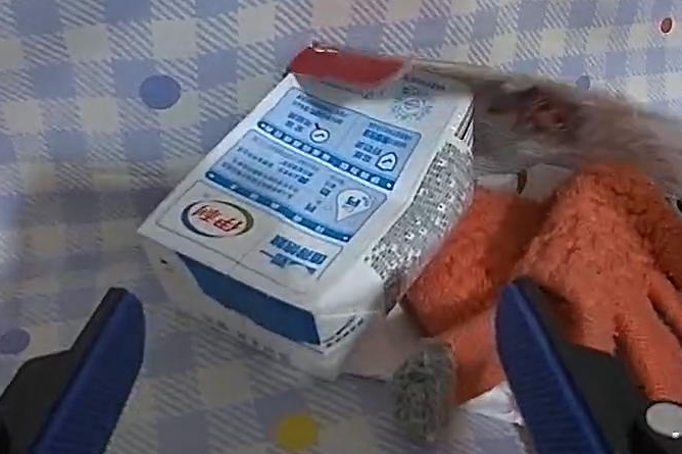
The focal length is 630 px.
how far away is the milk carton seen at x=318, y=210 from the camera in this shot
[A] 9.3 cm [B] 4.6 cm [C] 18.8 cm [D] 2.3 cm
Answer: [C] 18.8 cm
